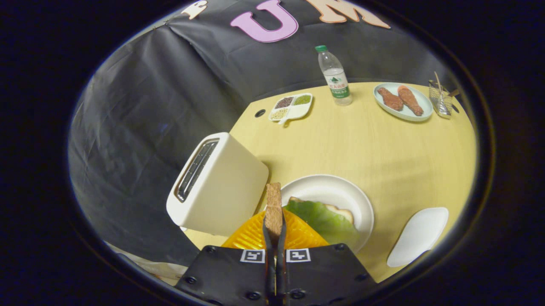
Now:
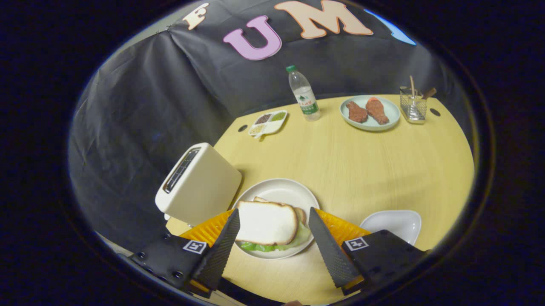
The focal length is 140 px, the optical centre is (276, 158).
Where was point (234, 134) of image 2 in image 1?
[251, 120]
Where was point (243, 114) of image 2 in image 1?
[259, 97]
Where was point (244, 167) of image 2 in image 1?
[269, 159]
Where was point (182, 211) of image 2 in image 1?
[202, 221]
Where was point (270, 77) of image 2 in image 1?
[287, 59]
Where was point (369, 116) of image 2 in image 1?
[404, 105]
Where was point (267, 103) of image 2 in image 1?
[285, 86]
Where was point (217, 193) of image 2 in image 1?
[243, 193]
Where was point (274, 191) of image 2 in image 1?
[314, 189]
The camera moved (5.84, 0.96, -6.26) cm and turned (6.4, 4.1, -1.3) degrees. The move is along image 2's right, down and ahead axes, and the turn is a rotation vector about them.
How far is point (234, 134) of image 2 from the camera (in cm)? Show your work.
Same point in image 1: (251, 120)
Lens distortion: too large to triangulate
Depth by eye ~ 65.6 cm
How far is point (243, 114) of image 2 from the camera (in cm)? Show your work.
Same point in image 1: (259, 97)
Lens distortion: too large to triangulate
Depth by eye ~ 85.0 cm
